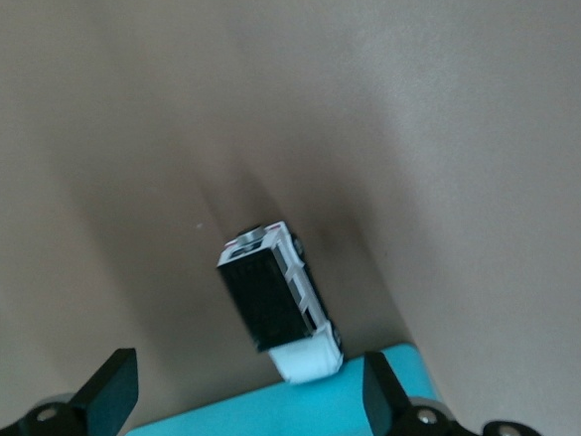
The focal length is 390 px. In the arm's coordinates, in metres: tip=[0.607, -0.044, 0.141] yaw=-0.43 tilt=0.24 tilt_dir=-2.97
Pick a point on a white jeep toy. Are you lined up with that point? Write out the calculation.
White jeep toy: pixel (280, 301)
Spot straight below the gripper: (288, 278)
Gap right in the image: about -0.005 m
Gap up in the image: about -0.015 m
Image right, in the arm's axes = (cos(yaw), sin(yaw)) = (cos(-0.43), sin(-0.43)) = (0.909, -0.417)
Image up, in the arm's axes = (-sin(yaw), cos(yaw)) = (0.417, 0.909)
Move = gap right * image right + gap up * image up = -0.005 * (0.909, -0.417) + (-0.015) * (0.417, 0.909) = (-0.011, -0.012) m
Goal = tip + move = (0.607, -0.044) + (-0.011, -0.012) = (0.596, -0.056) m
Length of the move = sqrt((-0.011)^2 + (-0.012)^2) = 0.016 m
Lined up (within 0.02 m)? 0.016 < 0.02, so yes
